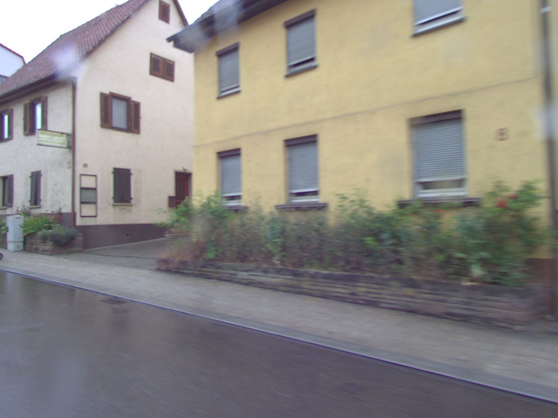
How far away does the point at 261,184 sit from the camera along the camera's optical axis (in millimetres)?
8957

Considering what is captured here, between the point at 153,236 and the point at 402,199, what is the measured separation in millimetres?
11499

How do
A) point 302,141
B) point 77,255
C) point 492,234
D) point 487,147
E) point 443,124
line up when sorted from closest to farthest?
point 492,234
point 487,147
point 443,124
point 302,141
point 77,255

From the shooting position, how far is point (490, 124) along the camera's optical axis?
616 centimetres

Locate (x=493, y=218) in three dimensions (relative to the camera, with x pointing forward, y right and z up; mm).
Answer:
(5961, 2876, -120)

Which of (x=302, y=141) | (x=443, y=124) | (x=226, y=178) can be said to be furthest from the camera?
(x=226, y=178)

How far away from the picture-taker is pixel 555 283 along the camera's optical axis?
5.52 m

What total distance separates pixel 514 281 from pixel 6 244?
558 inches

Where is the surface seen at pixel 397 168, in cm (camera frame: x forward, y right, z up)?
(706, 193, 65)

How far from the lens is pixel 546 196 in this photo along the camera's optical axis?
510 centimetres

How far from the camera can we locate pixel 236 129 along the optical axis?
950 centimetres

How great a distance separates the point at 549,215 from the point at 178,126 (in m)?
14.5

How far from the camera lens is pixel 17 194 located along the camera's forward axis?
15.4 metres

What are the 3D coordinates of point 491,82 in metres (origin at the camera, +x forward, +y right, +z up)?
(6.24, 3.01, 1.76)

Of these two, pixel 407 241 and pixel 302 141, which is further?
pixel 302 141

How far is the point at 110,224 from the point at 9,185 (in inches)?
201

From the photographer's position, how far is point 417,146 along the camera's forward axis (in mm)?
6997

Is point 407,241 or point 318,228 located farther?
point 318,228

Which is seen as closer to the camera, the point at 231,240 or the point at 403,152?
the point at 403,152

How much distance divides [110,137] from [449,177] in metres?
11.8

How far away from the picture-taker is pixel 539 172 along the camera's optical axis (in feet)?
19.0

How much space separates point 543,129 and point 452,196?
4.71ft

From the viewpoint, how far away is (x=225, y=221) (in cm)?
868
